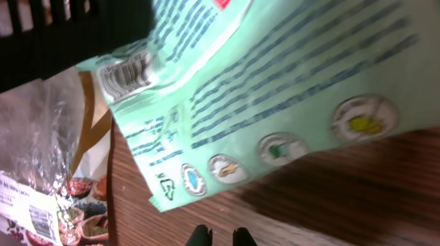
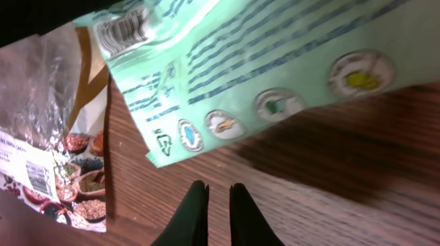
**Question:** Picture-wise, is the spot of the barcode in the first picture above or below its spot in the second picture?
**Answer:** Below

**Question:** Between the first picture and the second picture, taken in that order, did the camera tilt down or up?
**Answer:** Down

